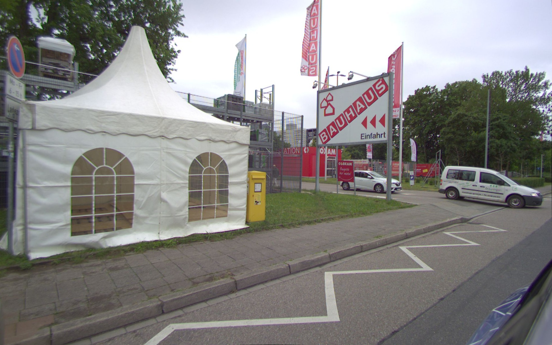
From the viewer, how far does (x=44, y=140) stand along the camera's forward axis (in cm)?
447

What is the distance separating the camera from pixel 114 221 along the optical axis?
6.16m

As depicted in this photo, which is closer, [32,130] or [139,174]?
[32,130]

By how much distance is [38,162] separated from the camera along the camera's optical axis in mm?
4437

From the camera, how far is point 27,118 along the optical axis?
4310 mm

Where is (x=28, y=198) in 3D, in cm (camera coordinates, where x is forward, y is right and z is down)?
(437, -373, 43)

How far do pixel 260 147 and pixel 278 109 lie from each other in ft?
7.83

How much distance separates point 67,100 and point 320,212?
23.1 feet

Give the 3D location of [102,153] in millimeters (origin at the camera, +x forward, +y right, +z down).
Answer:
(4982, -2964, -258)

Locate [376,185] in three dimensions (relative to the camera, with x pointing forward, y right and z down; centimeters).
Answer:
(1900, 696, 106)

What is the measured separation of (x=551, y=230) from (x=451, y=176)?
8387 millimetres

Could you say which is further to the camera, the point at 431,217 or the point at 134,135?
the point at 431,217

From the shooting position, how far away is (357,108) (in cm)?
1364

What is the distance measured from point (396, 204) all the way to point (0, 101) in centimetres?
1356

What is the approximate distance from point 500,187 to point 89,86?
17.2 metres

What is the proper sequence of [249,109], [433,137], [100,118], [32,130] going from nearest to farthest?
[32,130] < [100,118] < [249,109] < [433,137]

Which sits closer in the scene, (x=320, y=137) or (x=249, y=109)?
(x=249, y=109)

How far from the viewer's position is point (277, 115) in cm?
1418

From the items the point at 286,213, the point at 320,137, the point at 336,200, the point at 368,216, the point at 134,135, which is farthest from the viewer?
the point at 320,137

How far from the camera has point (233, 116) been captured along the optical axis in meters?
12.9

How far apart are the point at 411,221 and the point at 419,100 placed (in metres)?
71.2

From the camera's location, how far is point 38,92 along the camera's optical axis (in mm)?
9497

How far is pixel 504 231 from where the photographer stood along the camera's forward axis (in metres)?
7.68
